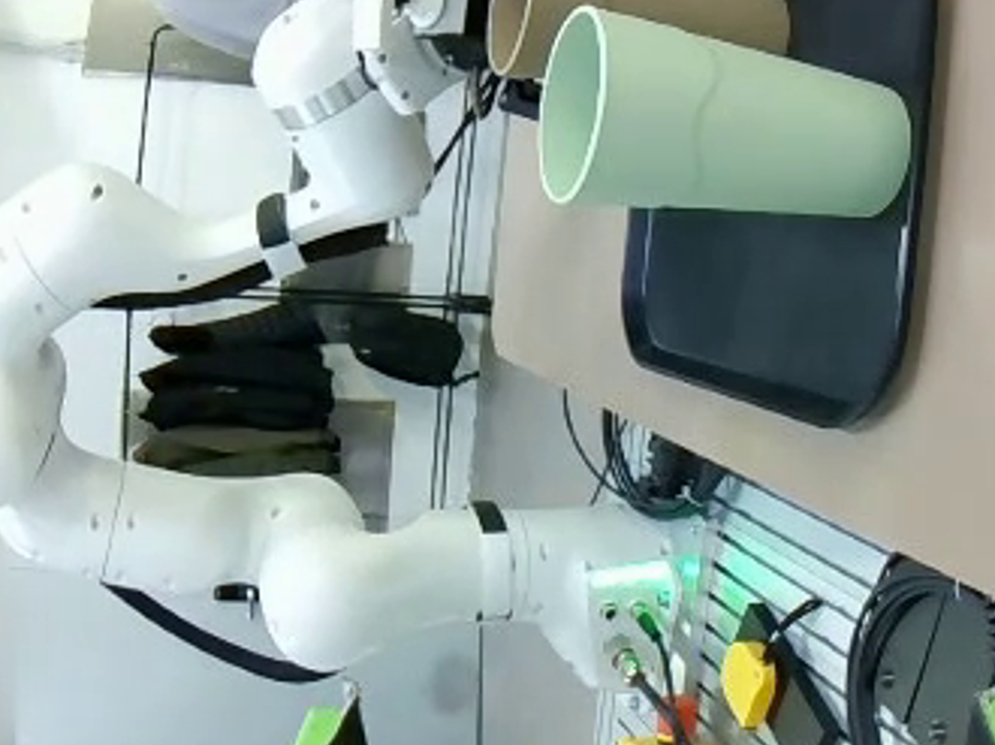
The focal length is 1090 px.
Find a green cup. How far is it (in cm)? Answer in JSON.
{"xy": [658, 113], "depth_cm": 43.3}
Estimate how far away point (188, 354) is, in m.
3.849
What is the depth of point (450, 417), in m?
4.545
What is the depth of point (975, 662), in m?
0.639
